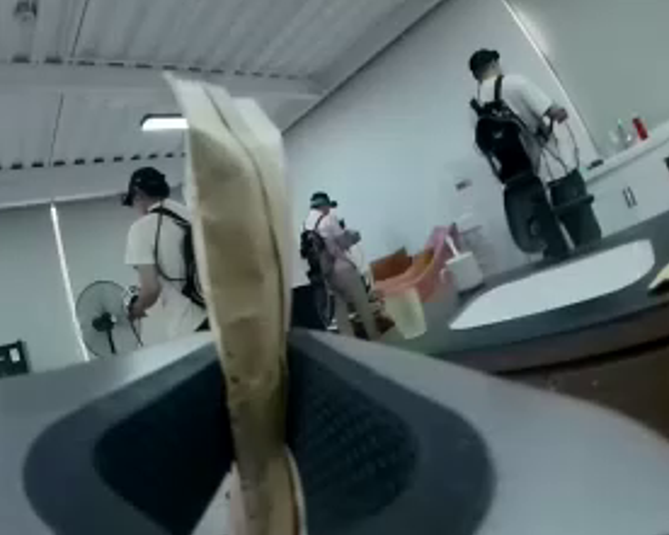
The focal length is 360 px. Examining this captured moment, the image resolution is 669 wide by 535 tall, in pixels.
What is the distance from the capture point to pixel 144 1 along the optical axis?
167.2 cm

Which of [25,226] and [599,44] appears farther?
[25,226]

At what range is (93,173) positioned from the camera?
3595mm

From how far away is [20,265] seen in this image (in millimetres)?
3093

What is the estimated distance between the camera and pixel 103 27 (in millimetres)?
1727

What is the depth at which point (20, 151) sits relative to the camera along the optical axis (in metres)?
2.699

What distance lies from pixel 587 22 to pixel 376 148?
7.636ft

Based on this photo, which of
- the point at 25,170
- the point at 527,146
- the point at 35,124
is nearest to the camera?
the point at 527,146

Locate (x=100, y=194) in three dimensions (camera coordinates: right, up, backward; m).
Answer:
(-2.719, 0.716, -3.672)

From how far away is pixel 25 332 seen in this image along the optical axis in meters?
3.086

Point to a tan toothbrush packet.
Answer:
(236,325)

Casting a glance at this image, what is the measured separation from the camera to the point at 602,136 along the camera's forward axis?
2.531 metres

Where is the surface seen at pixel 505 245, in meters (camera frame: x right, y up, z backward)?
(1.466, 0.133, -3.108)

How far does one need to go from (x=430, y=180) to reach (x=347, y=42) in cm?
163.6

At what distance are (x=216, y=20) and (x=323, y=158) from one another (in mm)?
2290

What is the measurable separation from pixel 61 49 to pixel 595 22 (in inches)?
162.16

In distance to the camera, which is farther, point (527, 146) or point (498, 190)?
point (498, 190)

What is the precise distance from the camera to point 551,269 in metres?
0.874
